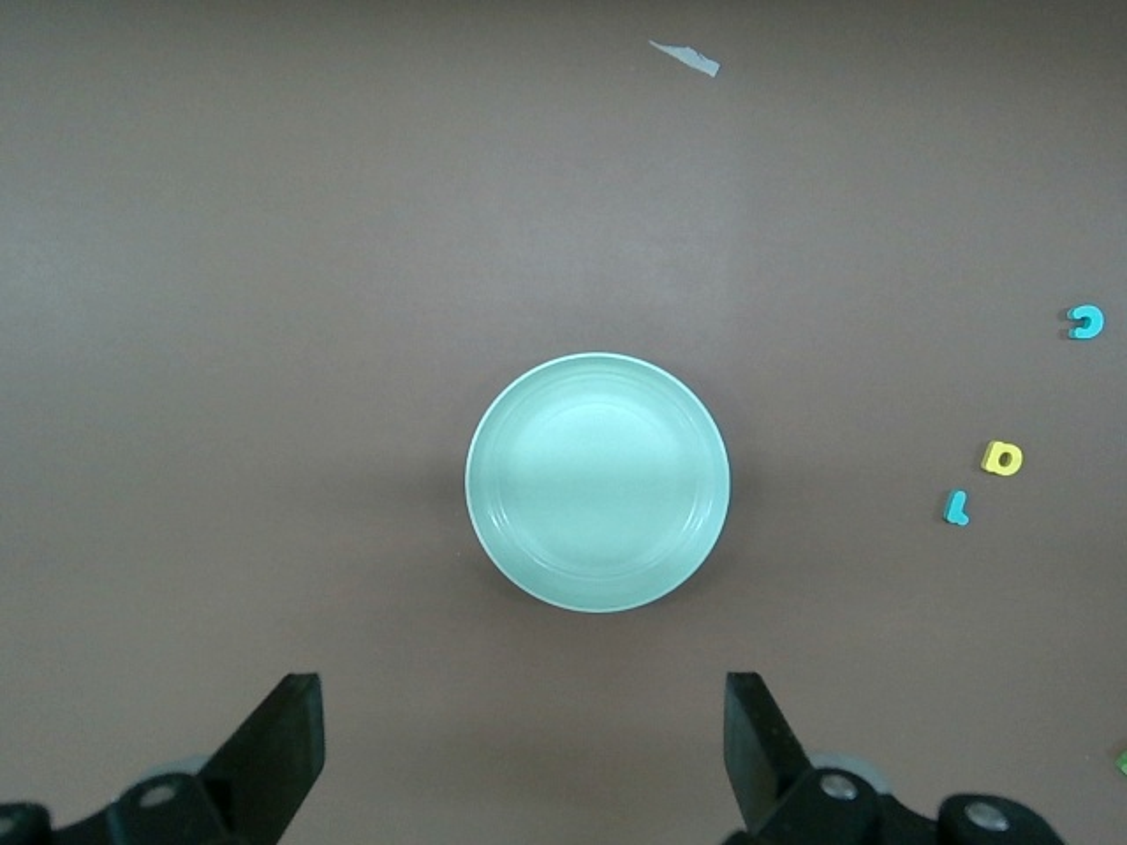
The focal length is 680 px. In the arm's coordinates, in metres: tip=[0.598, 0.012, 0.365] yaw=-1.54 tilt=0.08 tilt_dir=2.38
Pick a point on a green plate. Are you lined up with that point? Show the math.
Green plate: at (596, 465)
Spot straight below the gripper: (582, 443)
Error right in the picture ≈ 0.010 m
Error up in the picture ≈ -0.017 m
Picture right, in the arm's axes = (cos(yaw), sin(yaw)) = (cos(-1.54), sin(-1.54)) = (0.031, -1.000)
Picture up, in the arm's axes = (-sin(yaw), cos(yaw)) = (1.000, 0.031)
Move = error right × picture right + error up × picture up = 0.010 × (0.031, -1.000) + (-0.017) × (1.000, 0.031) = (-0.017, -0.011) m
New position = tip + move = (0.598, 0.012) + (-0.017, -0.011) = (0.581, 0.001) m
Distance to move = √((-0.017)² + (-0.011)²) = 0.02025 m
Lined up (within 0.02 m)? 0.02025 ≥ 0.02, so no
